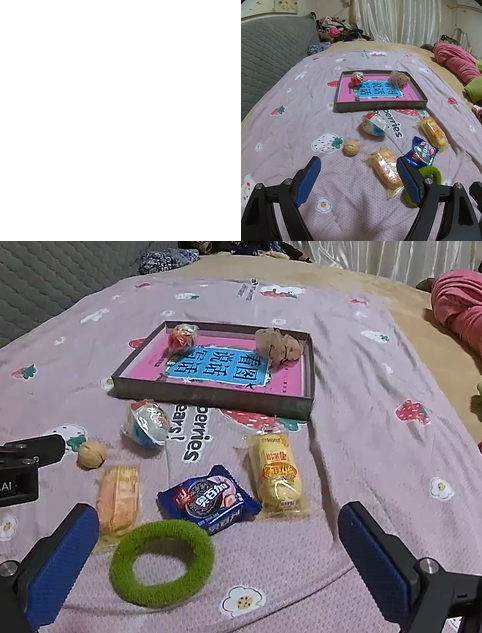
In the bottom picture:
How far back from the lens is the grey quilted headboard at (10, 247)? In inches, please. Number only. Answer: 20.0
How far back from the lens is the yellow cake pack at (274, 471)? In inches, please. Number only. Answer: 11.0
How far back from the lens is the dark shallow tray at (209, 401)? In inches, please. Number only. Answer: 16.0
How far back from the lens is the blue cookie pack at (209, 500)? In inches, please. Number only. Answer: 10.0
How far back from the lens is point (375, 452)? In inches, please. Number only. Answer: 13.2
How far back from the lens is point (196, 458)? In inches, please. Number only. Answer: 12.9
